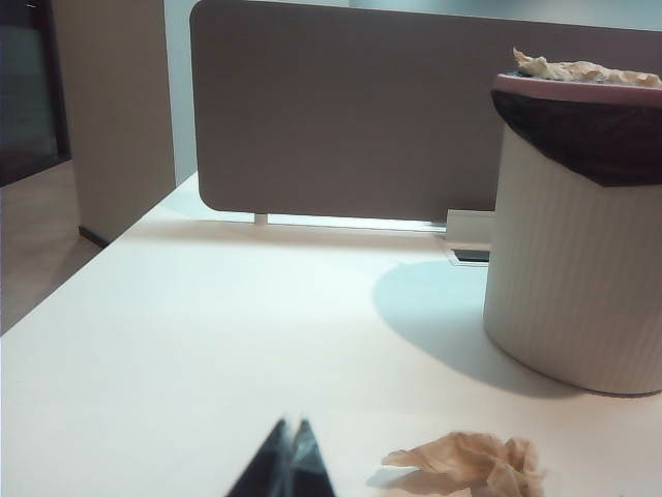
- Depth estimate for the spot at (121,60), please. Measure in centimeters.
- 194.0 centimeters
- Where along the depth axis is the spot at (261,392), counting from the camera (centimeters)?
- 39.6 centimeters
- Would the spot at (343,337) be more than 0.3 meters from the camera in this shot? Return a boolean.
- true
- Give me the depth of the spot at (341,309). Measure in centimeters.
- 54.1 centimeters
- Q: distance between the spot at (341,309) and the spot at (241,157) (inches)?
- 13.8 inches
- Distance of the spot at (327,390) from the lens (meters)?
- 0.404 meters
